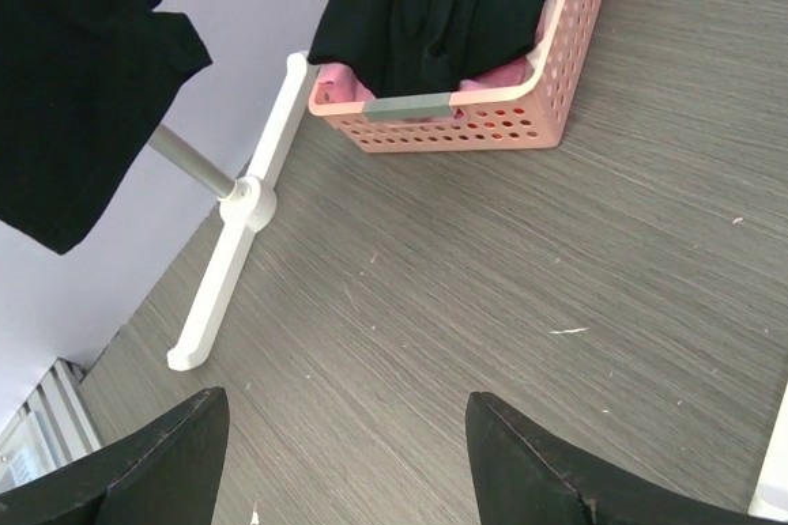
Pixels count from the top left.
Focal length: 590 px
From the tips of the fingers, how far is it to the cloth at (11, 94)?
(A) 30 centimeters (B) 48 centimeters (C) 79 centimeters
A
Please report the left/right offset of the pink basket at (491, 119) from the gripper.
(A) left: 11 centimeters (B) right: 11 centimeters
B
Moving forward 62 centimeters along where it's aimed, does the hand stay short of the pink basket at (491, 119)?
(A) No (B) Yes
A
